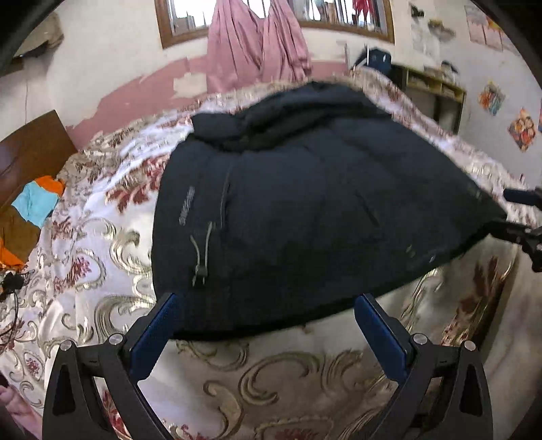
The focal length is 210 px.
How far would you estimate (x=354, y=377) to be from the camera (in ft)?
0.478

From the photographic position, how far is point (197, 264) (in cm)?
16.6

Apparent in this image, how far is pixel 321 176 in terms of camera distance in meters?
0.211

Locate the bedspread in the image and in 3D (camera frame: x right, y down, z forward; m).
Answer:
(102,244), at (-0.209, 0.011, 0.205)

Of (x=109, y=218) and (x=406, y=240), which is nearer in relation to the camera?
(x=406, y=240)

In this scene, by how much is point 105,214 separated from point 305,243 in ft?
0.911

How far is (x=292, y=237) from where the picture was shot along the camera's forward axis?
0.171 m

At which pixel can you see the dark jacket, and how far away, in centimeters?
[305,210], 18.3 centimeters

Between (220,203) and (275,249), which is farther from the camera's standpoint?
(220,203)

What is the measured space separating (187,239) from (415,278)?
203mm

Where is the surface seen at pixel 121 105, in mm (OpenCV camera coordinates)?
(-945, -849, 909)

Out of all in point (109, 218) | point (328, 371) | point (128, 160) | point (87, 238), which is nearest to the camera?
point (328, 371)

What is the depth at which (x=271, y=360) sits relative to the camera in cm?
15.6

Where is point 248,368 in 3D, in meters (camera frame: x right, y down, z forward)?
(-0.016, 0.114, 0.153)

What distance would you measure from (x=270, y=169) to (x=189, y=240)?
0.121m

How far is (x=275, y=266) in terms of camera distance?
6.34 inches

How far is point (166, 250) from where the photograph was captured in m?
0.176

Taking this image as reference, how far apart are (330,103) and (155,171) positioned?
35.0cm

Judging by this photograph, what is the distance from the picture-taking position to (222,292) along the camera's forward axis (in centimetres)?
15.6
